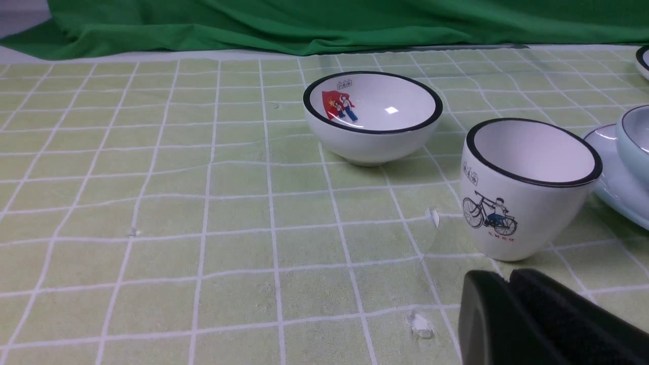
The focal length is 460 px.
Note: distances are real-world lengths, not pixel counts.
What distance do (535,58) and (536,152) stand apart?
0.34 meters

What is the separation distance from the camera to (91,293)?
271 mm

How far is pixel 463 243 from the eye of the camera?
1.032 feet

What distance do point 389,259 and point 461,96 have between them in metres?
0.26

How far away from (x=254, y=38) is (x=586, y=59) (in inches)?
16.63

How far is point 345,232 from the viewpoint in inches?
12.56

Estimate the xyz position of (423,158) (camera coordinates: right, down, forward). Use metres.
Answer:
(0.084, -0.025, 0.395)

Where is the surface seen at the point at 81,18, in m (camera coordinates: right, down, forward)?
(-0.296, -0.206, 0.559)

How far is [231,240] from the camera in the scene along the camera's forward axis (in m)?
0.31

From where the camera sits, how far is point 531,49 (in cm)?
60.5

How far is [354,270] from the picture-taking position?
0.29 m

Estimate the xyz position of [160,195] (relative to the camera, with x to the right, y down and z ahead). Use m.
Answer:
(-0.124, 0.006, 0.345)

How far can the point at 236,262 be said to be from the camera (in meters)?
0.29

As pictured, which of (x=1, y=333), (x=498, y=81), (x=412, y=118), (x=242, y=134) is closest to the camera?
(x=1, y=333)

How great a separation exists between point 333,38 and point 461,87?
177 millimetres

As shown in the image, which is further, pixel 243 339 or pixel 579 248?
pixel 579 248

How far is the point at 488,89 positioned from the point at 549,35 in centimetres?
19.7

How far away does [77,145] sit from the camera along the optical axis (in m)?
0.40

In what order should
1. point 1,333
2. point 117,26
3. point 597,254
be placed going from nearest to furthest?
point 1,333 → point 597,254 → point 117,26

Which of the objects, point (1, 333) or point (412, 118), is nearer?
point (1, 333)

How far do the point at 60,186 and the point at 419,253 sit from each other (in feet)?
0.89

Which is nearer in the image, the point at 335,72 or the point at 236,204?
the point at 236,204

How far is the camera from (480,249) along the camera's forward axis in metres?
0.30
